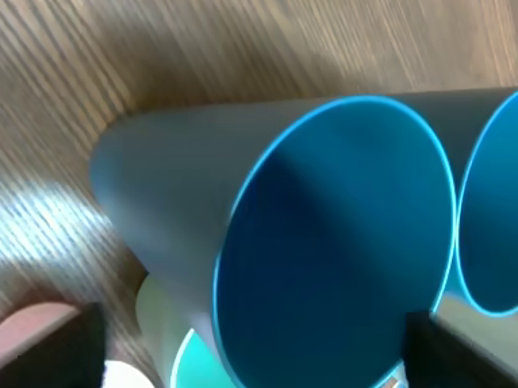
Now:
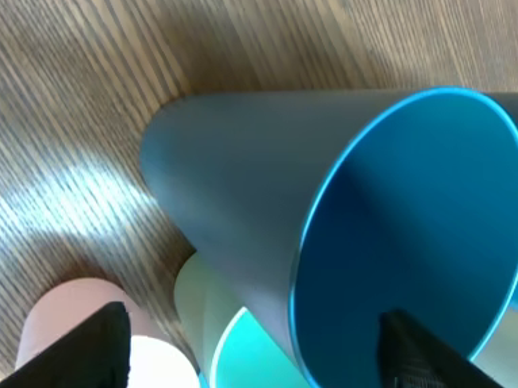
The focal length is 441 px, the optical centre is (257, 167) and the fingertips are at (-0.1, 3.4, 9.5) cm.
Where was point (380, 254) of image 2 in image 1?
[324, 257]
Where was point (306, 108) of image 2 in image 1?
[229, 123]
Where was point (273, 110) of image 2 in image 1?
[207, 124]
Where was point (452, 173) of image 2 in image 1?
[382, 174]
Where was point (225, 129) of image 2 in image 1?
[159, 147]
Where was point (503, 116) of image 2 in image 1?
[417, 119]
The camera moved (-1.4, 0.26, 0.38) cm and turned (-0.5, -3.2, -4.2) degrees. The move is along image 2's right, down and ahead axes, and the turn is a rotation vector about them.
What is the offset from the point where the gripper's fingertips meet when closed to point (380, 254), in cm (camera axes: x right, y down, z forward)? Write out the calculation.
Same point in image 1: (324, 257)
Lens distortion: small
Corrected for the turn = (324, 257) rotated by (0.5, 3.2, 4.2) degrees = (343, 259)
Shift in x = 343 − 380 = -37 px
Pixels from centre = 343 − 257 = 86 px
Depth = (focal length × move right − pixels from centre × move ahead) / shift = (441 × (-1.4) − 86 × 0.38) / (-37) = (-617.4 − 32.68) / (-37) = -650.08 / (-37) = 17.6 cm
Right of the camera = (x − centre x) × depth / focal length = (380 − 257) × 17.6 / 441 = 4.9 cm
Down from the camera = (y − centre y) × depth / focal length = (254 − 167) × 17.6 / 441 = 3.5 cm
From the fingertips = (right, down, depth) − fingertips = (4.9, 3.5, 17.6) − (-0.1, 3.4, 9.5) = (5.0, 0.1, 8.1) cm
Between the fingers? no
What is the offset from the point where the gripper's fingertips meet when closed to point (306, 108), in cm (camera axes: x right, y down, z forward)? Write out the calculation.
Same point in image 1: (229, 123)
Lens distortion: small
Corrected for the turn = (229, 123) rotated by (0.5, 3.2, 4.2) degrees = (257, 118)
Shift in x = 257 − 306 = -49 px
Pixels from centre = 257 − 257 = 0 px
Depth = (focal length × move right − pixels from centre × move ahead) / shift = (441 × (-1.4) − 0 × 0.38) / (-49) = (-617.4 − 0) / (-49) = -617.4 / (-49) = 12.6 cm
Right of the camera = (x − centre x) × depth / focal length = (306 − 257) × 12.6 / 441 = 1.4 cm
Down from the camera = (y − centre y) × depth / focal length = (108 − 167) × 12.6 / 441 = -1.7 cm
From the fingertips = (right, down, depth) − fingertips = (1.4, -1.7, 12.6) − (-0.1, 3.4, 9.5) = (1.5, -5.1, 3.1) cm
Between the fingers? no
